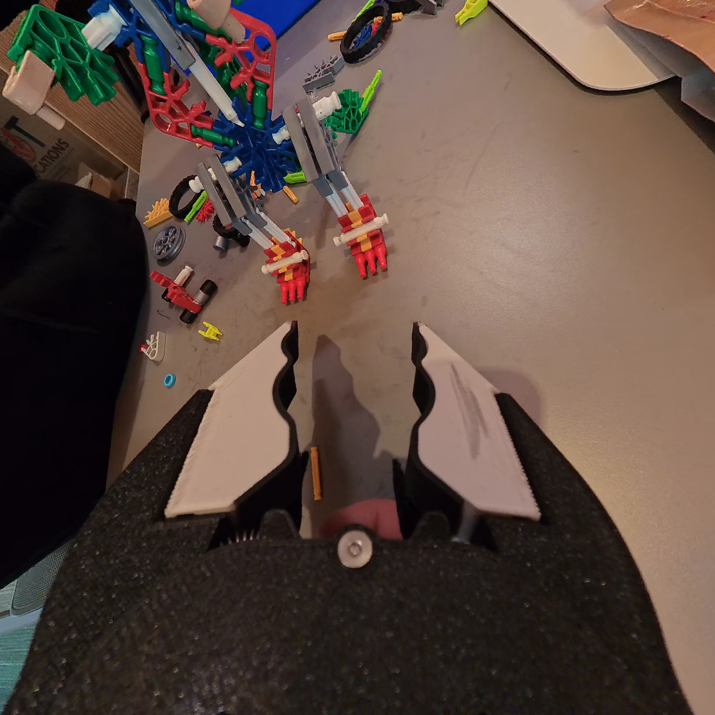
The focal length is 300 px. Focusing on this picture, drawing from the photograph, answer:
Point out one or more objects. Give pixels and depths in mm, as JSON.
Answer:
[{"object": "tabletop", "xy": [542, 232], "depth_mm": 143}]

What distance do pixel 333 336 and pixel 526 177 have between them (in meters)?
0.131

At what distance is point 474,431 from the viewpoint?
0.079 metres

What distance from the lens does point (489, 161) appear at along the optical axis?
0.542 ft

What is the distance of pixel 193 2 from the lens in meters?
0.072

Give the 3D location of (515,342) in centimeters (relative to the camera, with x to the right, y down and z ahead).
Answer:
(7.1, -0.7, 13.5)

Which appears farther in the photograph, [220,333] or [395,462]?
[220,333]

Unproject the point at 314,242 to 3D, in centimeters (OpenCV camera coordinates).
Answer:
(-2.9, -7.9, 20.6)

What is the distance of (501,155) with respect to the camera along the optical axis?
0.163 meters

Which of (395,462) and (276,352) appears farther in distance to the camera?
(395,462)

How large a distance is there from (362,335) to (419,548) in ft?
0.415

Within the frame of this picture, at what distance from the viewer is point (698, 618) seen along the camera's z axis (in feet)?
0.298

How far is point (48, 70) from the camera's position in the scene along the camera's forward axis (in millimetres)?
92

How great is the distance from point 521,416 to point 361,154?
0.679 ft

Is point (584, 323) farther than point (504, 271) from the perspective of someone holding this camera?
No

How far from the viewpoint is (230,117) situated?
0.128 m

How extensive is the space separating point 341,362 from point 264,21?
365mm

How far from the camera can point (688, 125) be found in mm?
128
